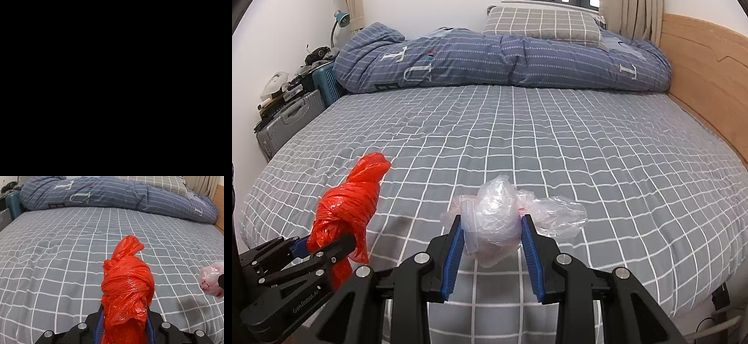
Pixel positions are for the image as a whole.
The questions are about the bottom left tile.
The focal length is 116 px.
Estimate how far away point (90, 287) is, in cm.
23.2
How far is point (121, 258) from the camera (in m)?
0.113
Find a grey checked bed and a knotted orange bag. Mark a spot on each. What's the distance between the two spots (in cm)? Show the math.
Grey checked bed: at (53, 259), depth ≈ 26.4 cm
Knotted orange bag: at (126, 296), depth ≈ 9.0 cm
Offset in the image plane ≈ 19.8 cm
Depth offset = 26.4 − 9.0 = 17.4 cm
Straight-line distance = √(offset in the image plane² + depth offset²) = √(19.8² + 17.4²) = 26.4 cm
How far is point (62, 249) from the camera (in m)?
0.301
